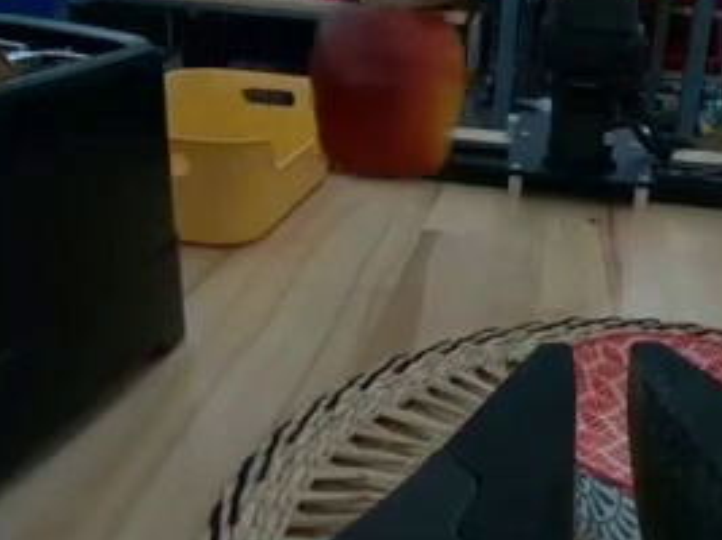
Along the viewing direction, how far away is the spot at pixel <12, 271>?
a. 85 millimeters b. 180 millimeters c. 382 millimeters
c.

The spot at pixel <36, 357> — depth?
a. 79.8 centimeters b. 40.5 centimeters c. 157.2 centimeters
b.

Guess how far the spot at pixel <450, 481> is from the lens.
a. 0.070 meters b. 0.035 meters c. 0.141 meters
a.

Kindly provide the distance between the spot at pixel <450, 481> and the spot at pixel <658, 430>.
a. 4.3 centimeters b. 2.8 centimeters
b.

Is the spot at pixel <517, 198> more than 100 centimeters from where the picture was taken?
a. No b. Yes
a.

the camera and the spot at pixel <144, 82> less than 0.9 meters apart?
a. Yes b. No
a.

